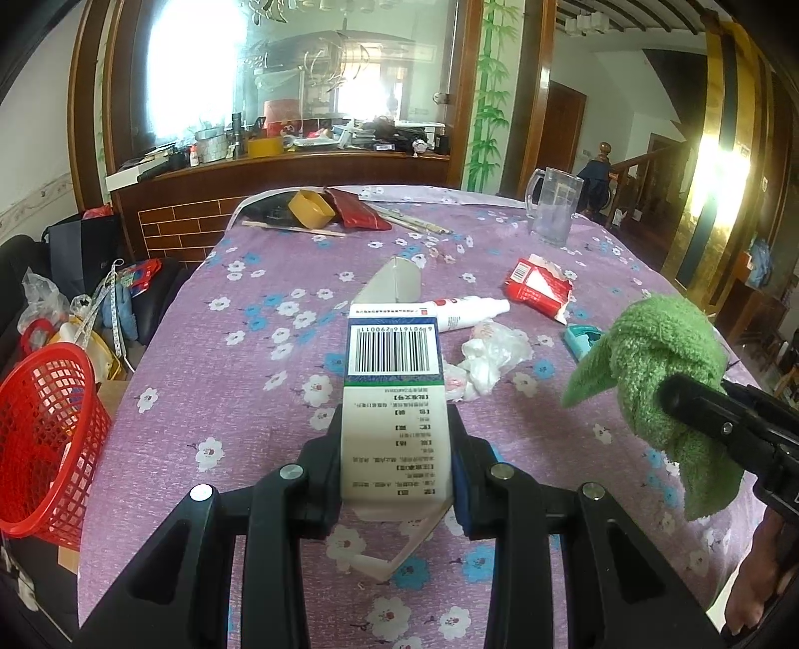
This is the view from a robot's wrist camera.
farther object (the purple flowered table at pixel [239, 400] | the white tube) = white tube
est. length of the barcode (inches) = 1.2
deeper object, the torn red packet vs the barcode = torn red packet
